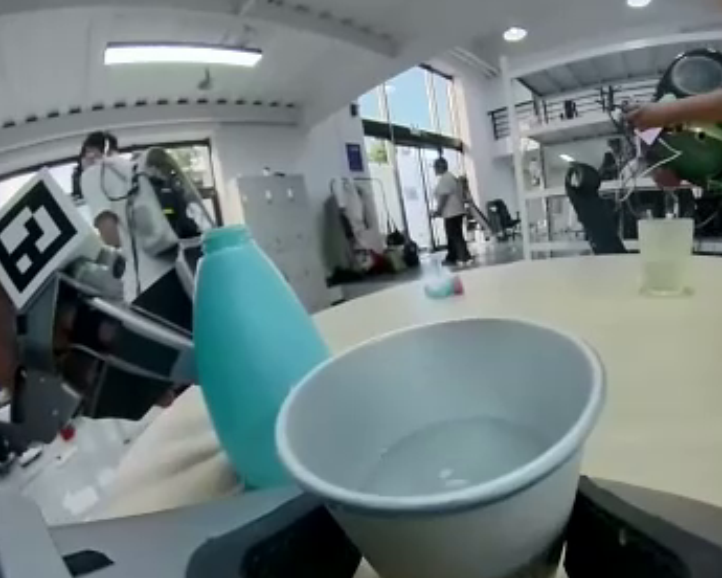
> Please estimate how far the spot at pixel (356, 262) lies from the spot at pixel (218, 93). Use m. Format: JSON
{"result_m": 2.79}
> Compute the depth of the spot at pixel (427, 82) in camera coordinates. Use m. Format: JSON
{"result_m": 6.11}
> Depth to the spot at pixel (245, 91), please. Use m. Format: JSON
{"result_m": 3.58}
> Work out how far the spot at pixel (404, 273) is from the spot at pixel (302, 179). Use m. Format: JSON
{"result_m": 1.94}
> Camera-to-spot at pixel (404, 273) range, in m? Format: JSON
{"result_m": 4.76}
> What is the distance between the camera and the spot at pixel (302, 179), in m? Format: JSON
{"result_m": 4.10}
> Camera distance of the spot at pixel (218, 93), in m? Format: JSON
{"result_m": 3.47}
